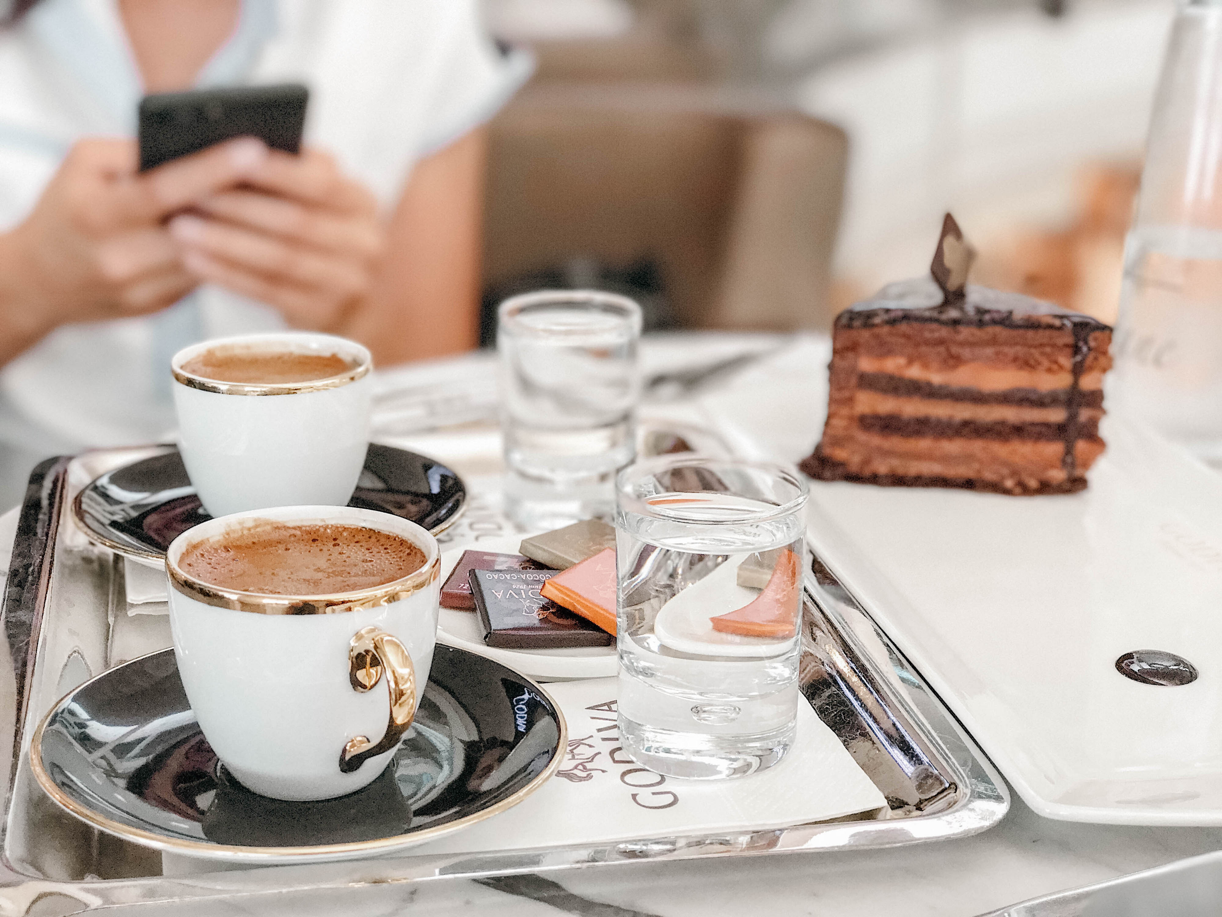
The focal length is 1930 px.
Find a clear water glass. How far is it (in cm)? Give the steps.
Location: (709, 614)
Endpoints: (707, 778), (711, 460)
Size in pixels = √((711 − 707)² + (778 − 460)²) = 318 px
Physical size ≈ 7.8 cm
Distance = focal length × physical size ÷ size in pixels = 1930 × 7.8 ÷ 318 = 47.3 cm
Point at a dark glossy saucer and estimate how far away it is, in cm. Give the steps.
Location: (213, 815)
Endpoints: (37, 774), (561, 756)
Size in pixels = √((561 − 37)² + (774 − 756)²) = 524 px
Physical size ≈ 12.2 cm
Distance = focal length × physical size ÷ size in pixels = 1930 × 12.2 ÷ 524 = 44.9 cm
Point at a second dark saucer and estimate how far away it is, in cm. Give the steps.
Location: (175, 503)
Endpoints: (76, 510), (461, 484)
Size in pixels = √((461 − 76)² + (510 − 484)²) = 386 px
Physical size ≈ 12.2 cm
Distance = focal length × physical size ÷ size in pixels = 1930 × 12.2 ÷ 386 = 61.0 cm
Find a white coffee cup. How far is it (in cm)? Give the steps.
Location: (306, 663)
Endpoints: (203, 731), (440, 568)
Size in pixels = √((440 − 203)² + (731 − 568)²) = 288 px
Physical size ≈ 6.6 cm
Distance = focal length × physical size ÷ size in pixels = 1930 × 6.6 ÷ 288 = 44.2 cm
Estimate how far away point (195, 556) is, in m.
0.46
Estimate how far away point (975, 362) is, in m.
0.69
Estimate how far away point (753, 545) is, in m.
0.47
